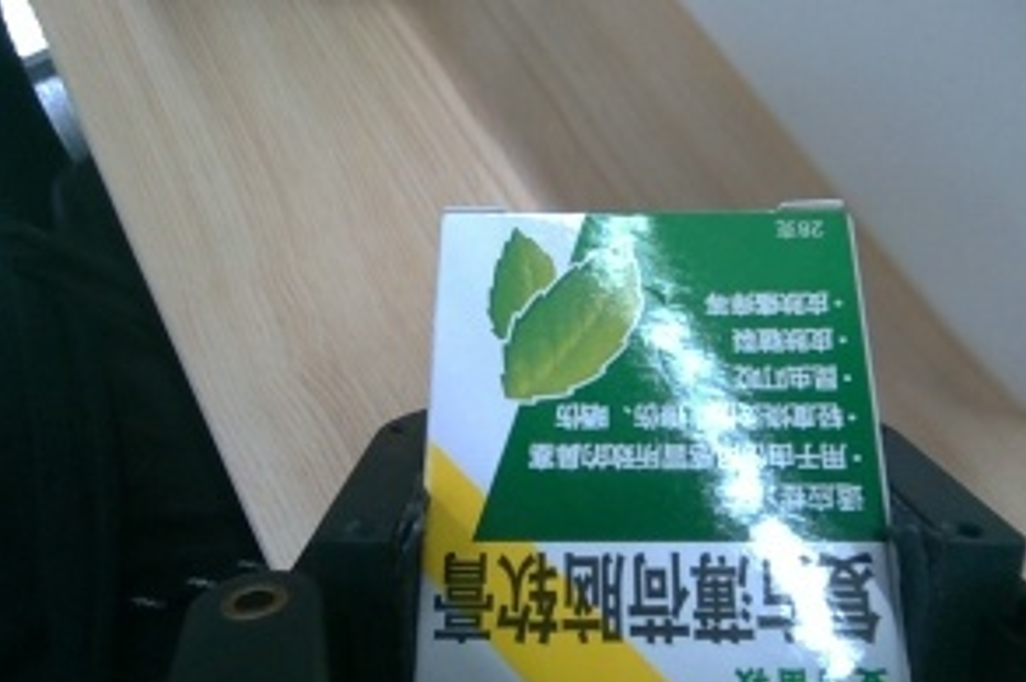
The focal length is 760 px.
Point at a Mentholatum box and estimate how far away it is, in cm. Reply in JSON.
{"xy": [663, 673], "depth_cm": 6.9}
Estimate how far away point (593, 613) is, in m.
0.071
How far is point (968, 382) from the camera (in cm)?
16.4
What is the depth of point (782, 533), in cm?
7.3
